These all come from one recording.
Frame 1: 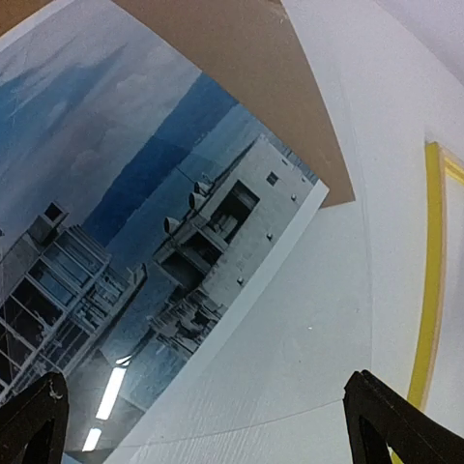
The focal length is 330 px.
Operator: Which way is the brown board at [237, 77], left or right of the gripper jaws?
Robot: Right
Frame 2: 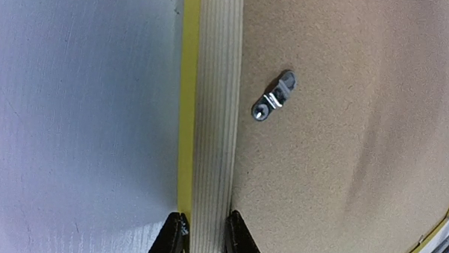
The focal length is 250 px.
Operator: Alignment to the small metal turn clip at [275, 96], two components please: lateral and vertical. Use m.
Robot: 0.031 meters to the right, 0.041 meters up
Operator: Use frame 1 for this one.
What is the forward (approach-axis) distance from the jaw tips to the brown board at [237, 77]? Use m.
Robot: 0.236 meters
